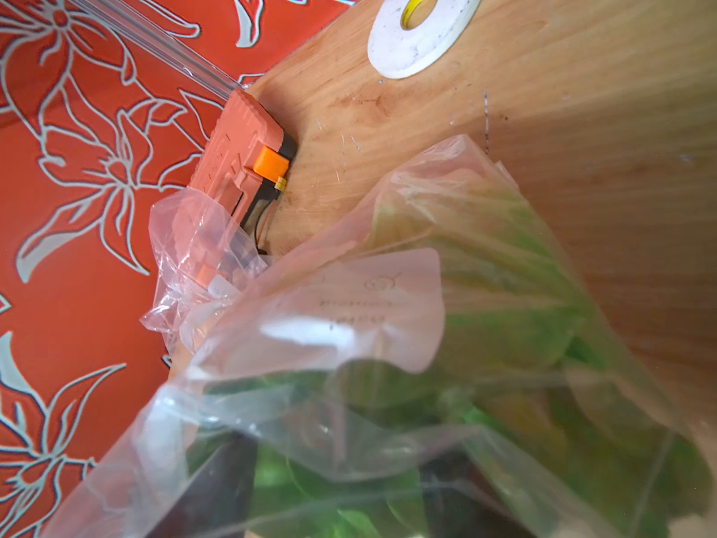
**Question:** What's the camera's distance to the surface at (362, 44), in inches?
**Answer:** The depth is 14 in.

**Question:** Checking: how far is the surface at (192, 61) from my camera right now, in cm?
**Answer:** I'd estimate 57 cm.

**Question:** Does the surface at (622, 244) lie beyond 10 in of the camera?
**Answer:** no

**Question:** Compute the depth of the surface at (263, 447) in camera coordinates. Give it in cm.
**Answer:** It's roughly 8 cm from the lens.

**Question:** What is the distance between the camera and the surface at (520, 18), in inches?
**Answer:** It's roughly 9 in from the lens.

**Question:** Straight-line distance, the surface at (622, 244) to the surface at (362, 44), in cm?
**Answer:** I get 33 cm.

